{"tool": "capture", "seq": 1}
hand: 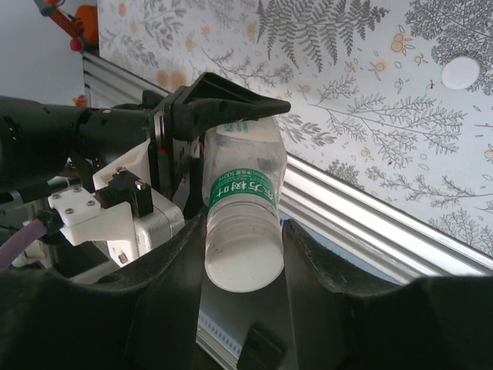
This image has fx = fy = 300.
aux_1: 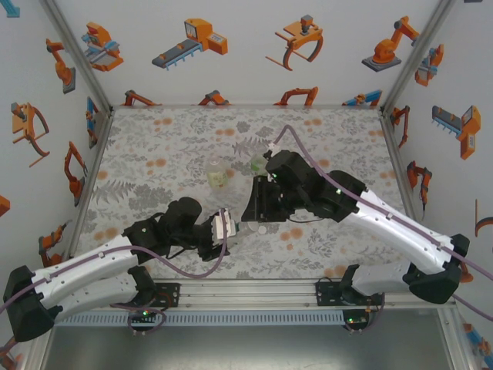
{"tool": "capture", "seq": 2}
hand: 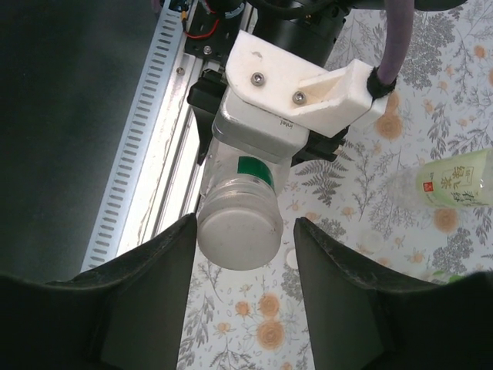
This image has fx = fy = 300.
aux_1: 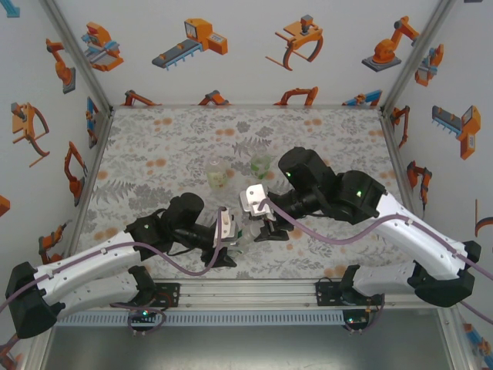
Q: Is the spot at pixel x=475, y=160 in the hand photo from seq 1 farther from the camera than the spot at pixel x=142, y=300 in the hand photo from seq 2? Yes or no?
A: yes
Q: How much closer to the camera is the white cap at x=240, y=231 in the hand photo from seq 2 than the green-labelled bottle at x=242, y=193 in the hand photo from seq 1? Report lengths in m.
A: 0.025 m
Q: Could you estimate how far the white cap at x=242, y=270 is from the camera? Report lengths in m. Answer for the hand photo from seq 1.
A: 0.143 m
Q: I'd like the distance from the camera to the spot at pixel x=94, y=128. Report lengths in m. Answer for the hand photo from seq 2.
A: 0.434 m
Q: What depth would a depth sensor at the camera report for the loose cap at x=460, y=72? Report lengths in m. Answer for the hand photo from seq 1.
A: 0.282 m
